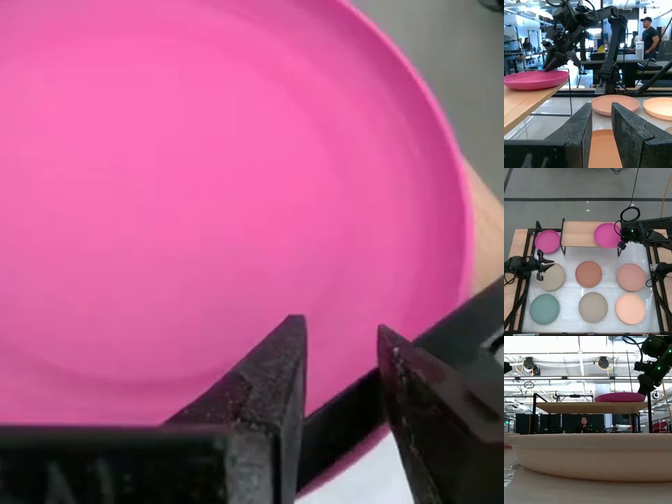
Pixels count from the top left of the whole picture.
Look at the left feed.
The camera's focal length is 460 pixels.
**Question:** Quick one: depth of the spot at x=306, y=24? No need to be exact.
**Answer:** About 200 mm

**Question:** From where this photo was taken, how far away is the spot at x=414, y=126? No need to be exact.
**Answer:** About 187 mm

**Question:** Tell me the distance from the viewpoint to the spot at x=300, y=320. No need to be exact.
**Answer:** About 103 mm

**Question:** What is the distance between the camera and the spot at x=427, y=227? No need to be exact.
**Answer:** About 173 mm

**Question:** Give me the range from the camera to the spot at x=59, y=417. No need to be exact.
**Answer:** About 145 mm

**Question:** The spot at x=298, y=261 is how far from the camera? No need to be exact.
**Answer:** About 180 mm

